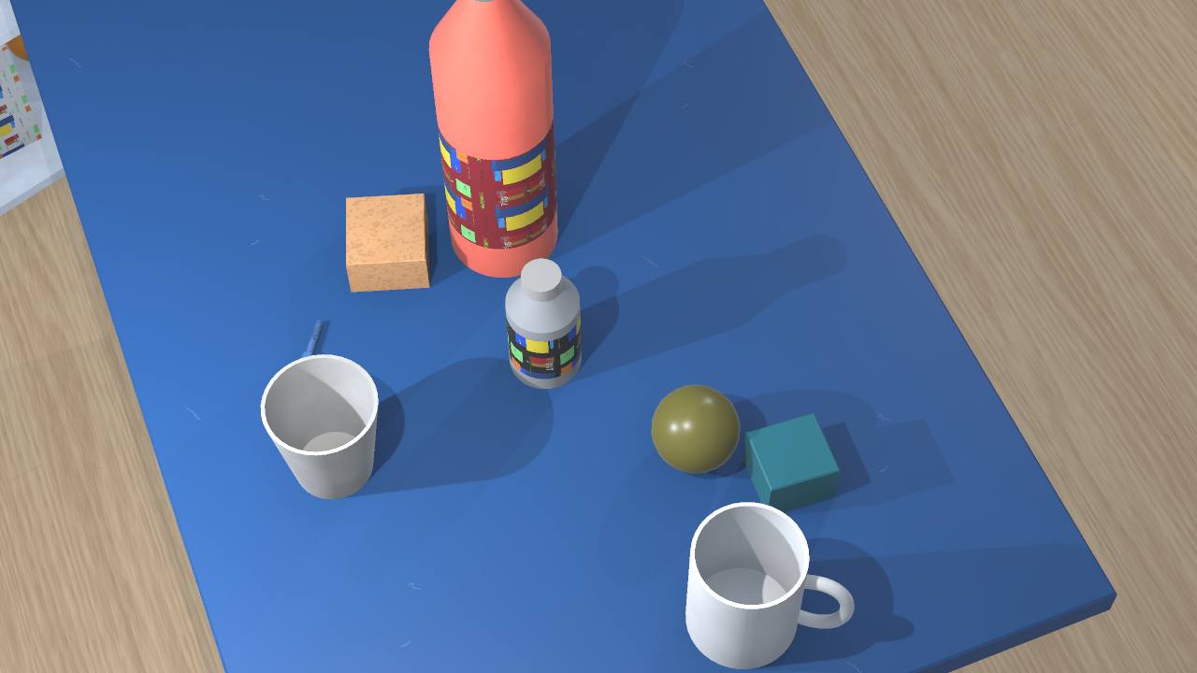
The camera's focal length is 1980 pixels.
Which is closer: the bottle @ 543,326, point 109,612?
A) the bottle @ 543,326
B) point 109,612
A
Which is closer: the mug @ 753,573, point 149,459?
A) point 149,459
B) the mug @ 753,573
B
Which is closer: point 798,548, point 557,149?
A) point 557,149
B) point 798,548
B
